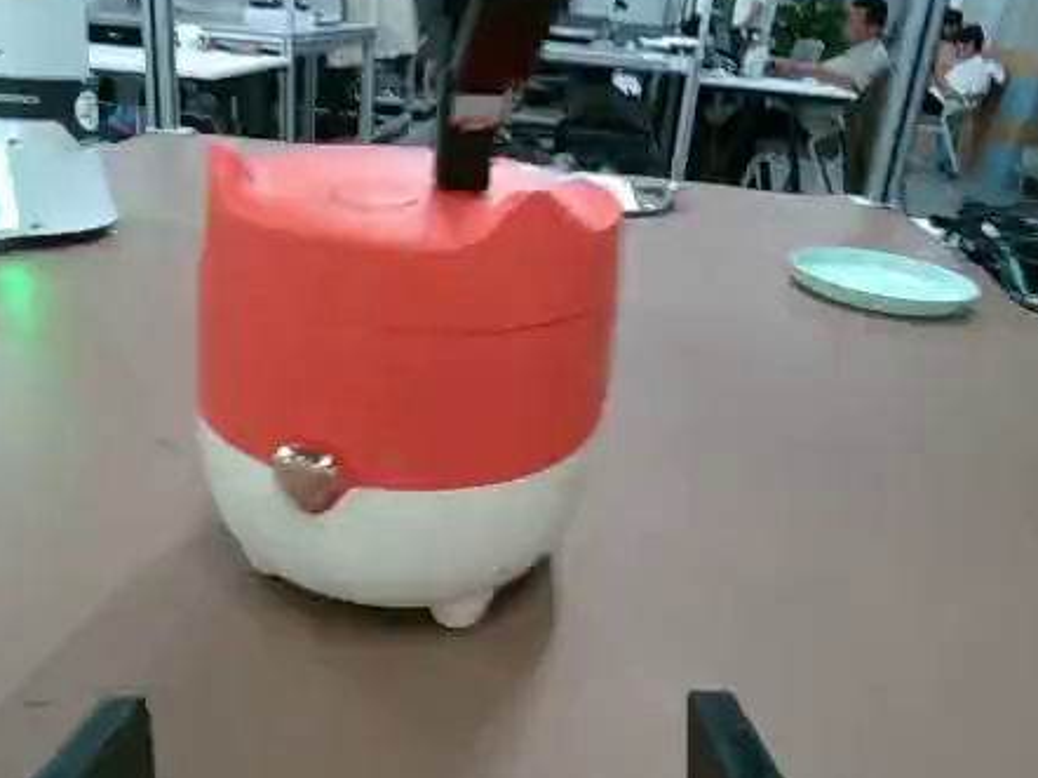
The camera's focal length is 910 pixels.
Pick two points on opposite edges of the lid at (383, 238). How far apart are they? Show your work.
Physical span ~ 15.0 cm
Endpoints: (209, 236), (615, 241)
Apparent span = sqrt((615 - 209)**2 + (241 - 236)**2) = 406 px
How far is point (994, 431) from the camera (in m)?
0.641
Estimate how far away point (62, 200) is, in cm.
83.5
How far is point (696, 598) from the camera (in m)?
0.431
